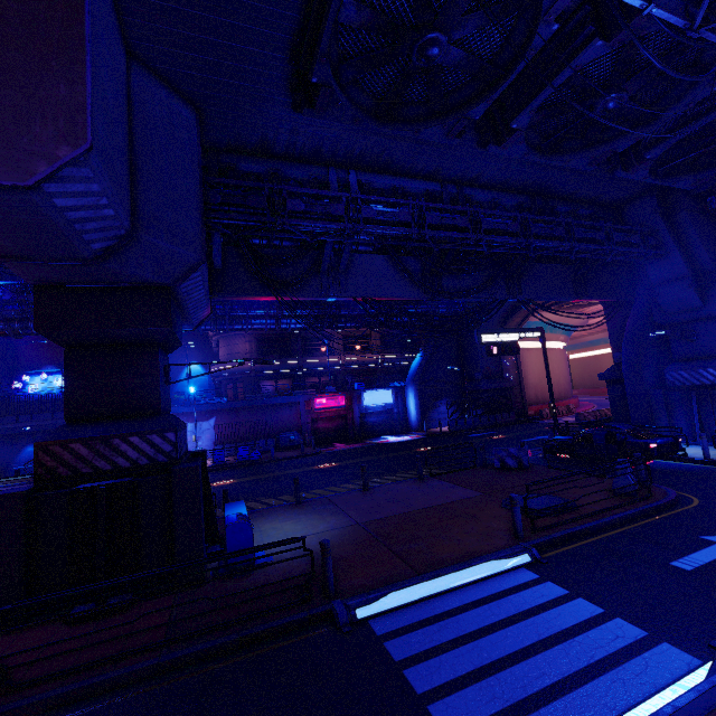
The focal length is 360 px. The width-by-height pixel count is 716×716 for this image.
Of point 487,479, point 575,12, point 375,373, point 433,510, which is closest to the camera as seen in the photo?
point 575,12

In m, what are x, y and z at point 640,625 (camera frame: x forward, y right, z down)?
(5.86, 4.62, 4.39)

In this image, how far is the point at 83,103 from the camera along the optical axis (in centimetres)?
544

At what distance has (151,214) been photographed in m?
8.58

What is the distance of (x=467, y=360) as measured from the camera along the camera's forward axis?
126 feet

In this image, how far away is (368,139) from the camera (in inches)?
484

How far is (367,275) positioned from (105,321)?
1017cm

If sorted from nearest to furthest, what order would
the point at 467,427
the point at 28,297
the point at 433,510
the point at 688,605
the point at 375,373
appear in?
the point at 688,605
the point at 433,510
the point at 28,297
the point at 467,427
the point at 375,373

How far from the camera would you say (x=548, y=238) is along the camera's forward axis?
1562 centimetres

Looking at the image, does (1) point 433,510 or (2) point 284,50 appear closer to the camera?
(2) point 284,50

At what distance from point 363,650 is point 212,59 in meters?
13.2

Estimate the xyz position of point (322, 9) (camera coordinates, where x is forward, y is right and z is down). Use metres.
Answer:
(7.22, -0.71, -7.03)

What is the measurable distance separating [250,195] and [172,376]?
1716 inches

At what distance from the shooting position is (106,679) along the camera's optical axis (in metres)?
5.59

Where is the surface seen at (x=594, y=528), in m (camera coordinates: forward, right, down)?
(9.49, 6.27, 4.52)

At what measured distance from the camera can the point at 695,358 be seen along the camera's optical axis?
18.4m

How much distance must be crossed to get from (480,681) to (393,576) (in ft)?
9.64

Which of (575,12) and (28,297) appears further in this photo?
(28,297)

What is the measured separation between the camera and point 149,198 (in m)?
8.58

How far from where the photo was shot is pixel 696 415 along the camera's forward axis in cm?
1758

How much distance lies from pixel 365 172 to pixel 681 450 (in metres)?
16.6

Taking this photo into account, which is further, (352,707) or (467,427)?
(467,427)

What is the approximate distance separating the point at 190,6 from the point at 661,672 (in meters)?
14.5
